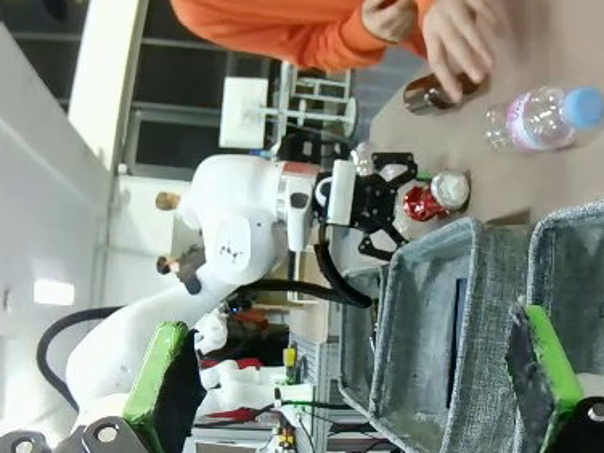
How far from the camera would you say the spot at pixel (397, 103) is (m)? It's about 1.059 m away.
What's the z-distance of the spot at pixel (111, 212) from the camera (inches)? Roughly 212.0 in from the viewpoint.
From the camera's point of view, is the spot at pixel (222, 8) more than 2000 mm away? no
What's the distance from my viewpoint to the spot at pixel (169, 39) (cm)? Depth: 546.6 cm.
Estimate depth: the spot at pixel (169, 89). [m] 5.533 m or so.
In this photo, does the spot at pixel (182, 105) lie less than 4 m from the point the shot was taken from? no
